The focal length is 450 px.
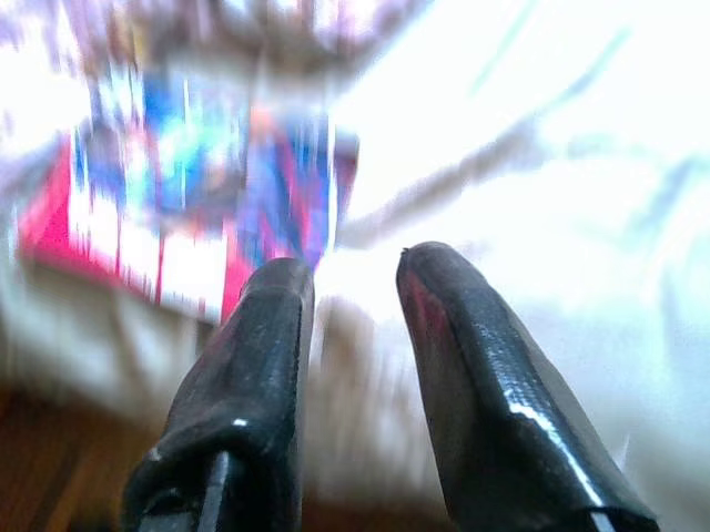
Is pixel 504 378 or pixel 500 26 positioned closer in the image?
pixel 504 378

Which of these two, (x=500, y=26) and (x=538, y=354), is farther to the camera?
(x=500, y=26)

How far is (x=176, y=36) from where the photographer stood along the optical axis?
373 mm

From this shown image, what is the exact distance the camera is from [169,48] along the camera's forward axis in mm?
368

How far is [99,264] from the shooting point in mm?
309

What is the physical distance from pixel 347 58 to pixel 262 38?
0.247 feet

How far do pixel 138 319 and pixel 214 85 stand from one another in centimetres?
18.9

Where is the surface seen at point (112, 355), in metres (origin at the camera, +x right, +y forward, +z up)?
(-0.169, 0.314, -0.064)

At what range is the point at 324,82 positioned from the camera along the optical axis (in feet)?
1.195

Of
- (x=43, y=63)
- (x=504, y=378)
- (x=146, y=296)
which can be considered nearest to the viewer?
(x=504, y=378)

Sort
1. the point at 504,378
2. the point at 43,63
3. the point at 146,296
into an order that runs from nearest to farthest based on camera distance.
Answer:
the point at 504,378 → the point at 146,296 → the point at 43,63

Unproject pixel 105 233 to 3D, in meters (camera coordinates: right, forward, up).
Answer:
(-0.171, 0.309, 0.022)

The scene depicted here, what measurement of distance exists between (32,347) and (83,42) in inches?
9.61

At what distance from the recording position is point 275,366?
0.059 meters

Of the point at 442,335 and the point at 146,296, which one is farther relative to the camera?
the point at 146,296

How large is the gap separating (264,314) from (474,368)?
0.031 m

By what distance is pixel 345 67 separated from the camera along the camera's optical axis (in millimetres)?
370

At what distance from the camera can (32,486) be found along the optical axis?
843mm

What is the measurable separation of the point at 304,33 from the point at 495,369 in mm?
385

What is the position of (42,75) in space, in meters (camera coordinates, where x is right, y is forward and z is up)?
(-0.245, 0.351, 0.150)

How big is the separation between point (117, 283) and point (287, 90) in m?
0.197

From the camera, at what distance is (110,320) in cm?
31.3

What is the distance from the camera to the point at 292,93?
1.175ft
